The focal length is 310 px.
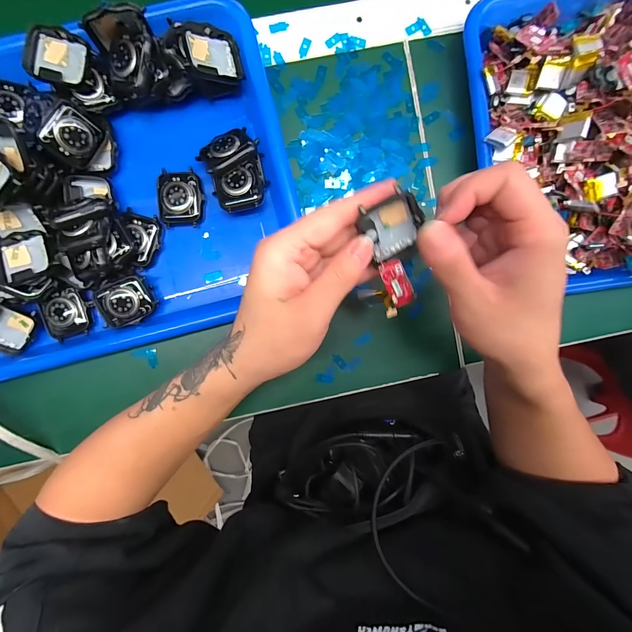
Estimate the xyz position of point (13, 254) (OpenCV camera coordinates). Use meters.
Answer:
(-0.239, -0.049, 0.246)

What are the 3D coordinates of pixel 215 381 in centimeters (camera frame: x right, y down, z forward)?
(-6.4, 4.2, 19.9)

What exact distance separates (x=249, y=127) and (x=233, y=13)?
76 millimetres

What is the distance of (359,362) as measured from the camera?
293 millimetres

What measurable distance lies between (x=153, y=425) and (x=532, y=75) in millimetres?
400

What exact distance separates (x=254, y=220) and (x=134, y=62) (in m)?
0.14

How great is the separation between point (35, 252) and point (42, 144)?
0.08m

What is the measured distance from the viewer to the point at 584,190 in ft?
0.82

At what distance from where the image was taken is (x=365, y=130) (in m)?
0.28

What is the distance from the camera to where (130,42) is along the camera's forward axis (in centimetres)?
23.0

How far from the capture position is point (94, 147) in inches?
10.06

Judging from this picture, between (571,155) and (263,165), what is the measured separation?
0.24 meters

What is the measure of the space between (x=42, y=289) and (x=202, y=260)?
12.9 cm

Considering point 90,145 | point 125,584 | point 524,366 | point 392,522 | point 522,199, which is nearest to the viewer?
point 522,199

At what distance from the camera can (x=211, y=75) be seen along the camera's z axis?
246 millimetres

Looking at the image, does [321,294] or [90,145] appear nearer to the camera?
[321,294]

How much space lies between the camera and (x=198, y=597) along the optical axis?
231mm

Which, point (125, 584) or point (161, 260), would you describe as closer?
point (125, 584)

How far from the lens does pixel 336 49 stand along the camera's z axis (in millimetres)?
275

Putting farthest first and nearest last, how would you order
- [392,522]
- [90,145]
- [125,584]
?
[392,522], [90,145], [125,584]

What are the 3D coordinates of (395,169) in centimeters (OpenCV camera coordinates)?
(7.2, -13.3, 28.2)

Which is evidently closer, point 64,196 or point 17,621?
point 17,621

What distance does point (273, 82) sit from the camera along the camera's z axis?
0.897 ft
